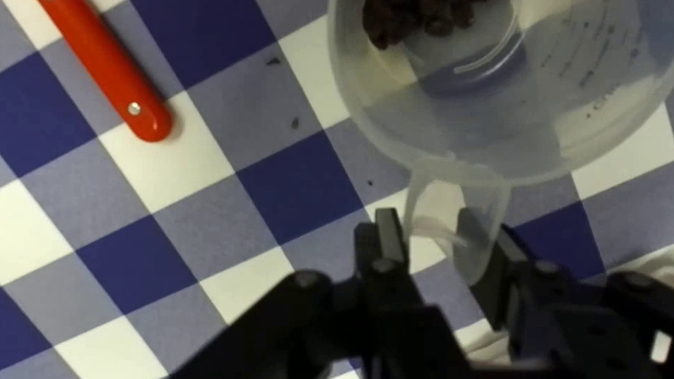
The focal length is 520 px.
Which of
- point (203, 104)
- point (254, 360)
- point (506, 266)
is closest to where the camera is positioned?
point (254, 360)

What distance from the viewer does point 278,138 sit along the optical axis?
8.84 inches

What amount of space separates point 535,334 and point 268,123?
0.487 feet

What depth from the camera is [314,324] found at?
0.365ft

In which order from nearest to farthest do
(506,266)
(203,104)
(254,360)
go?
(254,360)
(506,266)
(203,104)

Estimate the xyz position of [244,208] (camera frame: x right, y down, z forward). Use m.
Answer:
(-0.042, 0.009, 0.238)

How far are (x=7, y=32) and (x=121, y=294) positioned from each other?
0.13 meters

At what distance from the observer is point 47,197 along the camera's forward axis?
0.24m

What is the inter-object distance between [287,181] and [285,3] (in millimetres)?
75

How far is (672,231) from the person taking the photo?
0.783ft

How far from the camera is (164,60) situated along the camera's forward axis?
21.3 cm

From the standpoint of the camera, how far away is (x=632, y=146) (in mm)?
224

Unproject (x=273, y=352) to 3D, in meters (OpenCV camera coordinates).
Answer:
(-0.012, 0.031, 0.099)

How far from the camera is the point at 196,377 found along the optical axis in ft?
0.30

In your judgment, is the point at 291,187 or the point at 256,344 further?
the point at 291,187

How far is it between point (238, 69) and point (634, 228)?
19.1cm

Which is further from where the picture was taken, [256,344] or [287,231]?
[287,231]

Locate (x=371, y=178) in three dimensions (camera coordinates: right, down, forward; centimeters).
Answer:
(1.5, -0.5, 23.0)

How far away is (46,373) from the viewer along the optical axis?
0.28 meters

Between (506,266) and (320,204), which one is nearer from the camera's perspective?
(506,266)

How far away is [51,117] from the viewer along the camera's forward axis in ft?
0.73

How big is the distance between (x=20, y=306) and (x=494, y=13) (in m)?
0.26

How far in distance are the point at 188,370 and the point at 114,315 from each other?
188 millimetres
